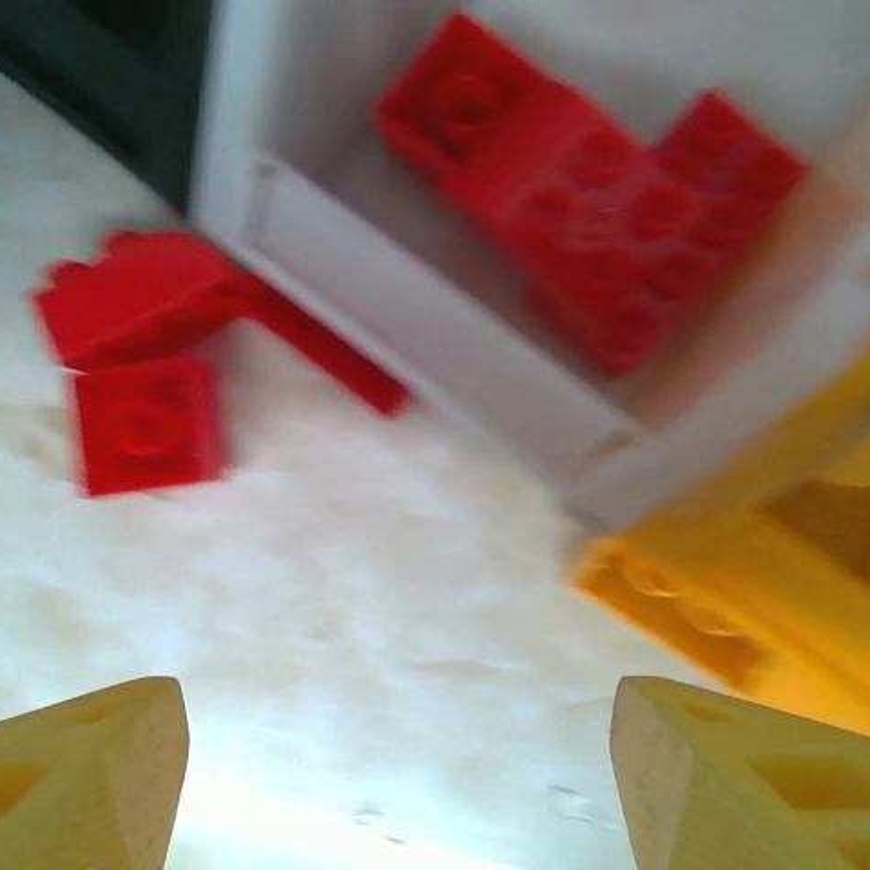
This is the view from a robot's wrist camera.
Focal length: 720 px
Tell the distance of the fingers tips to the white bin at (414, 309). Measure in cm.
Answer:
8.7 cm
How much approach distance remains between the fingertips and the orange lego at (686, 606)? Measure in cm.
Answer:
6.2 cm
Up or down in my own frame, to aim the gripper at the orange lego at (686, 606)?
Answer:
down
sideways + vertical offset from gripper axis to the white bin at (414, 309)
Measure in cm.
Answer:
0.4 cm to the right, 3.2 cm up
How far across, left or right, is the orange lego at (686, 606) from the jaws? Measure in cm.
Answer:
6.6 cm to the right
